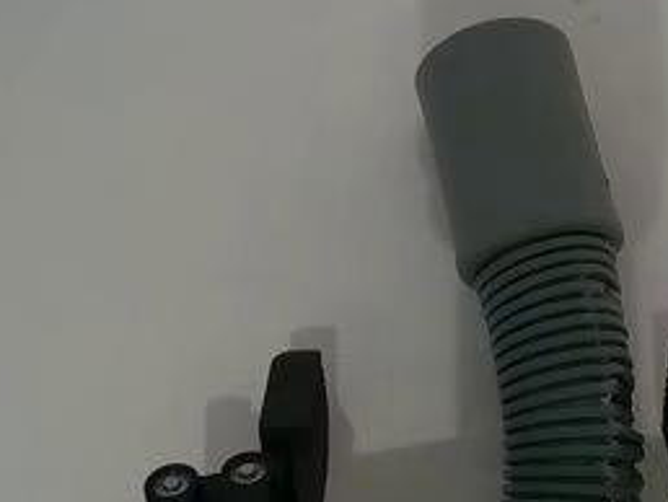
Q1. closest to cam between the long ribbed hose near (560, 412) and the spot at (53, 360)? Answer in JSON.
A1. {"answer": "long ribbed hose near (560, 412)"}

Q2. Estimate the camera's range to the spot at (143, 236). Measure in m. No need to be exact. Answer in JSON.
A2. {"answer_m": 0.19}

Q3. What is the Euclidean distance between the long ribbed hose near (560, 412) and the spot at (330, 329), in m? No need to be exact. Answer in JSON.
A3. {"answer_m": 0.05}

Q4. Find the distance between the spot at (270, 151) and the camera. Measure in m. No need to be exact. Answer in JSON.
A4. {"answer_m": 0.19}

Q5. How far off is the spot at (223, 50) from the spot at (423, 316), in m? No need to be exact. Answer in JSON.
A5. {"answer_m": 0.06}

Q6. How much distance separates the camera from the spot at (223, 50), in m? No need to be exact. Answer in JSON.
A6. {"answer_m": 0.20}

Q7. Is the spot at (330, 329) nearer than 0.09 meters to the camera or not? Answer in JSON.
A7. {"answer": false}

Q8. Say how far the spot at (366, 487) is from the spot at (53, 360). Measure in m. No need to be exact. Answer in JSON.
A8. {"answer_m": 0.06}

